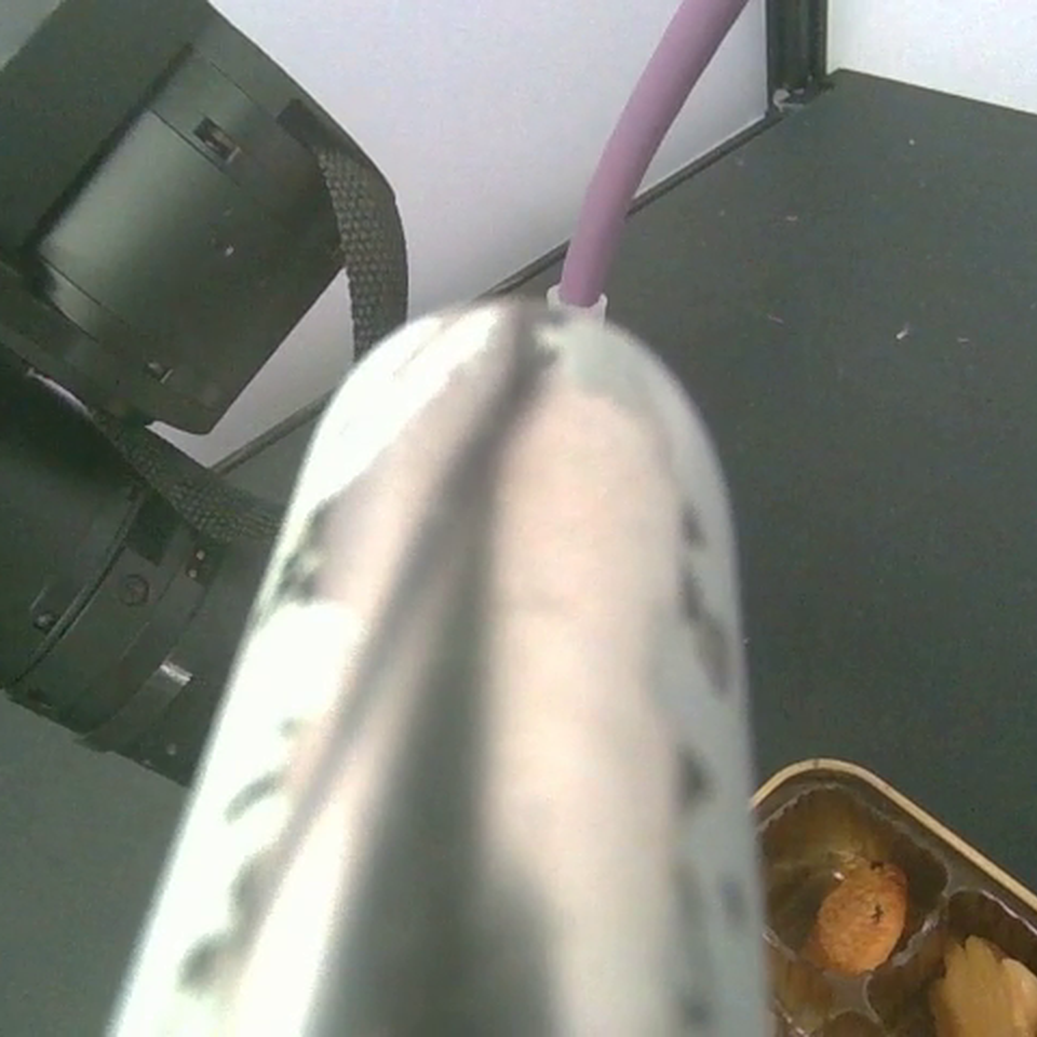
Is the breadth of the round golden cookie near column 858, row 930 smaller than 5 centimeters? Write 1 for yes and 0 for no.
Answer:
1
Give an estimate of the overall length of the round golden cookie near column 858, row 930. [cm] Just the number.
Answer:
3.0
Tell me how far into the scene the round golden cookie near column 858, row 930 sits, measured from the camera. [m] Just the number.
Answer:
0.238
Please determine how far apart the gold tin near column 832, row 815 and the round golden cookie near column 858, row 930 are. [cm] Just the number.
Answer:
2.9
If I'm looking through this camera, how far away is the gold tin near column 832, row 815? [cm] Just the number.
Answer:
25.2
